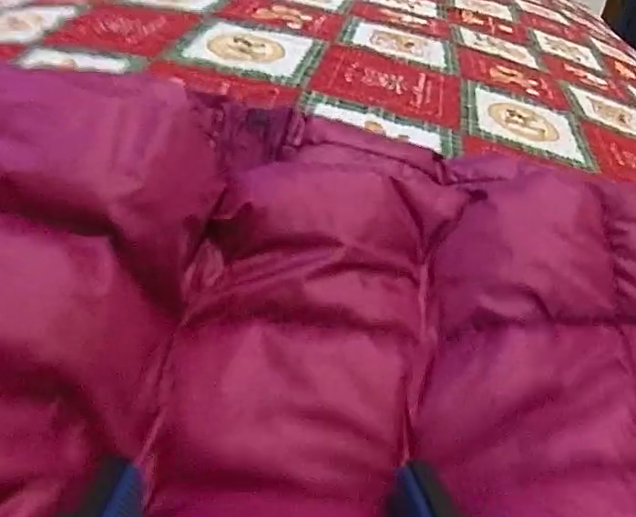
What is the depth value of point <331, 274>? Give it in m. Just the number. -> 0.142
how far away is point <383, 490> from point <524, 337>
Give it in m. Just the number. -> 0.052
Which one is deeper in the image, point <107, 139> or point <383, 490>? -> point <107, 139>
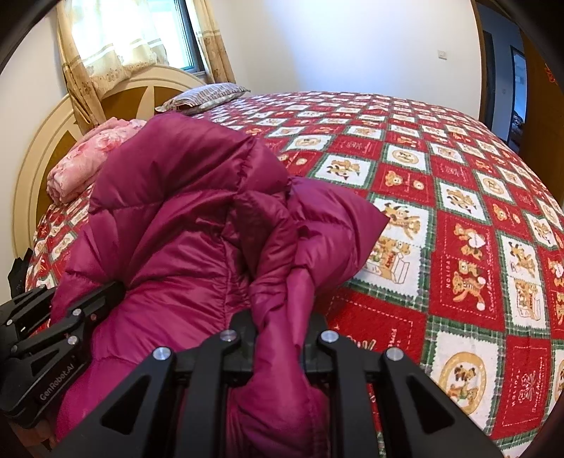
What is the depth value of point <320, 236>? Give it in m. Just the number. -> 0.112
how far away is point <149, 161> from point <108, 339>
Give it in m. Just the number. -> 0.114
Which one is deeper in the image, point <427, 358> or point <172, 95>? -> point <172, 95>
